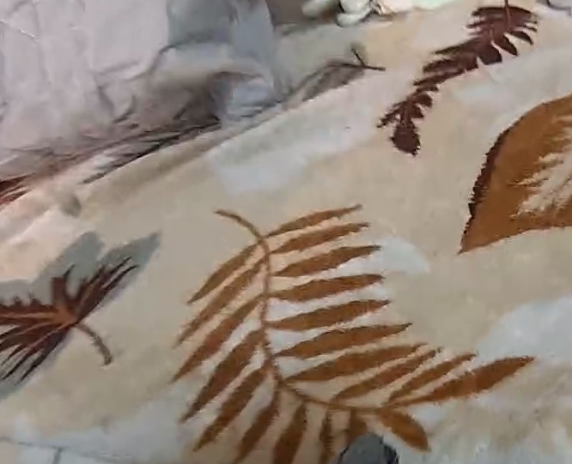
Of the surface at (87, 101) and the surface at (416, 188), the lower depth value goes to the surface at (416, 188).
The surface at (243, 425) sits 0.209 m from the camera.
The surface at (554, 269) is at a depth of 0.218 m.
From the viewpoint of this photo, the surface at (263, 68) is 0.344 m away.
The real-world distance between the surface at (87, 101) and the surface at (263, 68) is approximately 0.118 m.
The distance from the camera to the surface at (566, 412) comes out to 0.167 m.
From the surface at (426, 44) to the surface at (554, 269) it is 0.215 m.
